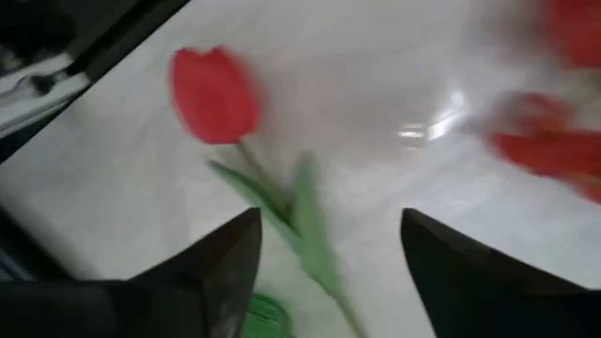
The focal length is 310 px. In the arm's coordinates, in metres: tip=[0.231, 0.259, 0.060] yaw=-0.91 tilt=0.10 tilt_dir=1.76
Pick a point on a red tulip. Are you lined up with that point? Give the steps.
Red tulip: pixel (214, 94)
Spot straight below the gripper: (333, 171)
Gap right in the image ≈ -0.053 m
Gap up in the image ≈ 0.043 m
Image right, in the arm's axes = (cos(yaw), sin(yaw)) = (cos(-0.91), sin(-0.91)) = (0.614, -0.790)
Image up, in the arm's axes = (-sin(yaw), cos(yaw)) = (0.790, 0.614)
Move = gap right × image right + gap up × image up = -0.053 × (0.614, -0.790) + 0.043 × (0.790, 0.614) = (0.001, 0.068) m
Target = tip + move = (0.231, 0.259) + (0.001, 0.068) = (0.232, 0.327) m
Length of the move = √(0.001² + 0.068²) = 0.068 m
Lined up (within 0.02 m)? 0.068 ≥ 0.02, so no
